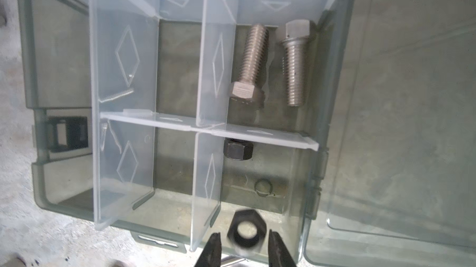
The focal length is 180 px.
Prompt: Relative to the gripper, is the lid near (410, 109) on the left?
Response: no

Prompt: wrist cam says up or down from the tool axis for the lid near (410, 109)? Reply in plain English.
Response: Up from the camera's view.

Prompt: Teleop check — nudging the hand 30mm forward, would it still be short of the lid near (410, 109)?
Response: yes

